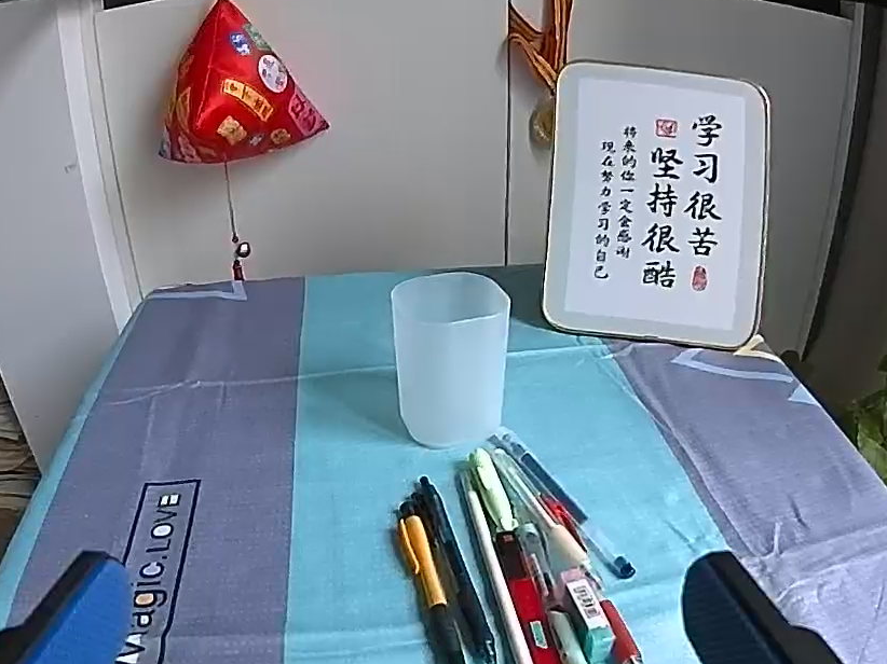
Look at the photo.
If I tell you to grab whichever is farther left in the image, which do you take, the frosted plastic cup at (433, 353) or the red pouch at (235, 105)?
The red pouch
If the frosted plastic cup at (433, 353) and the red pouch at (235, 105) are sorted by x with reverse=True, which ends up last, the frosted plastic cup at (433, 353) or the red pouch at (235, 105)?
The red pouch
A gripper starting at the camera moves straight at a fixed speed. Which of the red pouch at (235, 105) or the frosted plastic cup at (433, 353) takes more time to reach?
The red pouch
